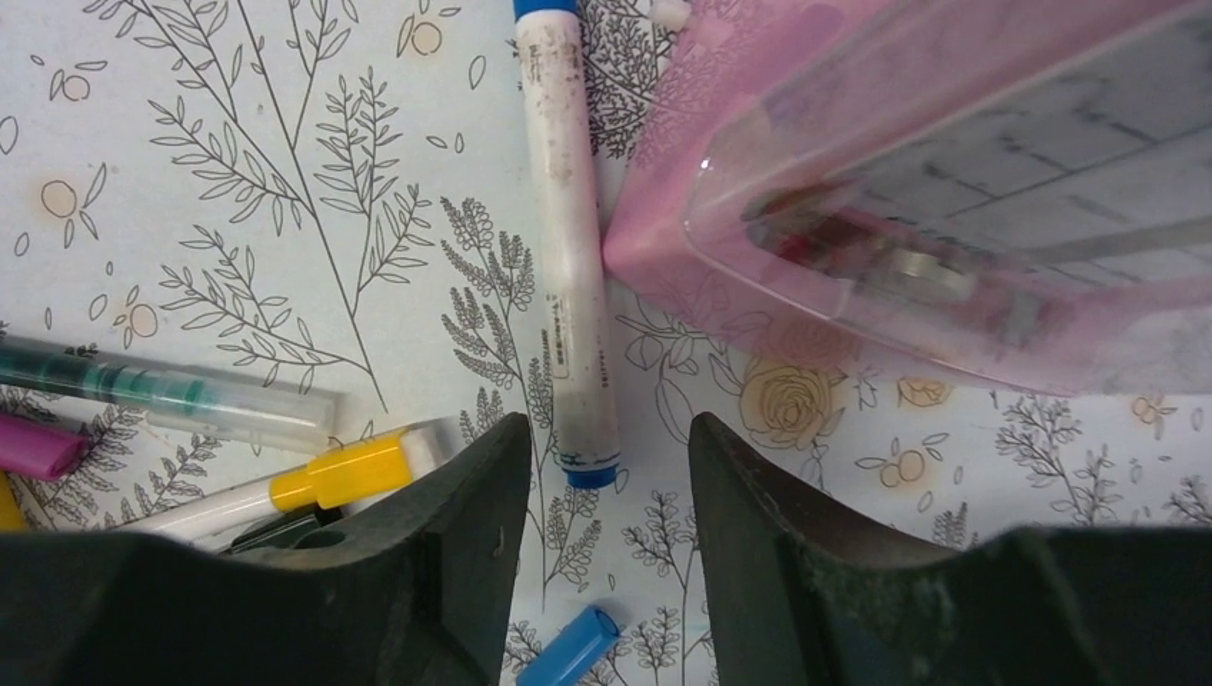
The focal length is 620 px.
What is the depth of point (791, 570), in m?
0.063
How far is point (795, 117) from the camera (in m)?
0.082
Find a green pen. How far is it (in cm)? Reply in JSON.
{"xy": [229, 410], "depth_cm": 14.9}
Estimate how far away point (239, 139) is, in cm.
15.0
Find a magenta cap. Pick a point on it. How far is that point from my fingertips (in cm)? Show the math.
Where the fingertips would meet: at (608, 426), depth ≈ 14.9 cm
Magenta cap: at (43, 450), depth ≈ 14.6 cm
Forward = object depth - fingertip depth = 14.6 - 14.9 = -0.3 cm
Right of the fingertips ≈ -13.5 cm
Down from the fingertips ≈ 0.6 cm
Total distance = √(forward² + right² + down²) = √((-0.3)² + (-13.5)² + 0.6²) = 13.5 cm
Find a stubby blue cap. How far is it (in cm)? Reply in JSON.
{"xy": [586, 636], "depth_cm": 16.5}
